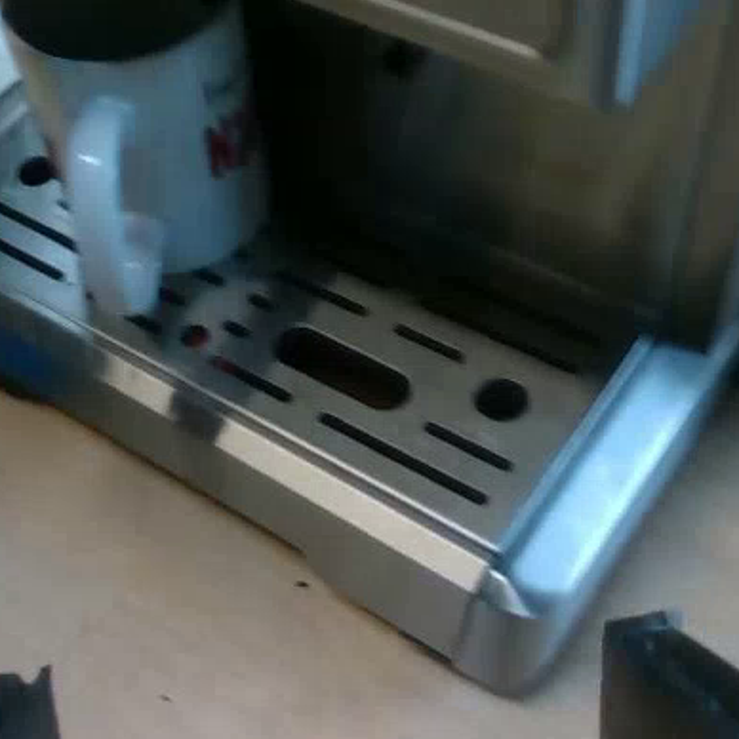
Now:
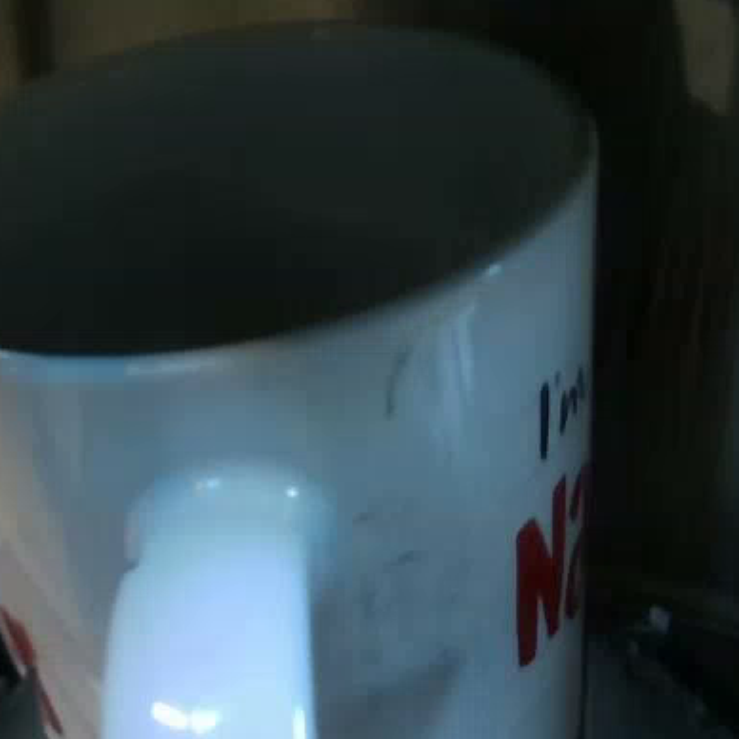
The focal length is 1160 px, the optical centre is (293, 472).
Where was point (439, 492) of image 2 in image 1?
[178, 119]
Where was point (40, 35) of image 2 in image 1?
out of view
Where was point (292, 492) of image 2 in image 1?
[130, 113]
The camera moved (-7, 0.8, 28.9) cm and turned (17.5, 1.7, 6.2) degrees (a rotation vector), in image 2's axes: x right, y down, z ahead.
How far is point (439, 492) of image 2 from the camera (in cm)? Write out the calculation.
Same point in image 1: (178, 119)
Lens distortion: small
With the camera's turn undone = (178, 119) rotated by (-17.5, -1.7, -6.2) degrees = (131, 498)
Parallax in x = 131 - 439 = -308 px
Pixels from centre = 131 - 293 = -162 px
Depth = (focal length * move right - pixels from centre * move ahead) / parallax = (1160 * (-7) - (-162) * 28.9) / (-308) = (-8120 - (-4681.8)) / (-308) = -3438.2 / (-308) = 11.2 cm
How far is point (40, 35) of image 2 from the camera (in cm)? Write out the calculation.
Same point in image 1: out of view, so can't triangulate
Depth by eye ≈ 18.3 cm
